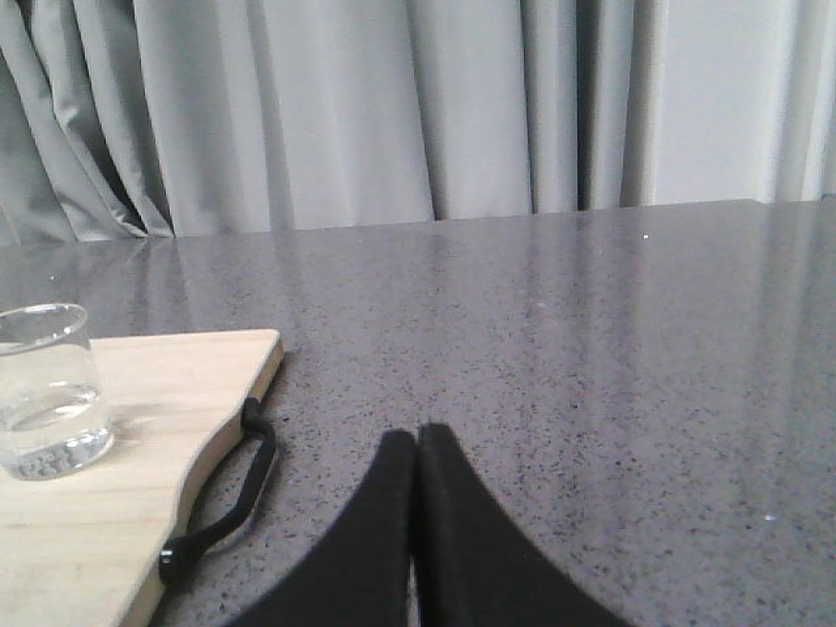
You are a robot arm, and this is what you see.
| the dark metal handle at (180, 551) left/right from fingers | Left by 3.3 inches. |
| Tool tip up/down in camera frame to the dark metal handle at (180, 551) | Down. |
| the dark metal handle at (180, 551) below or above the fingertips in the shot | Below. |
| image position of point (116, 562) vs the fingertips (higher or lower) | Lower. |
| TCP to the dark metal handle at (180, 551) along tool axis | 3.3 inches. |
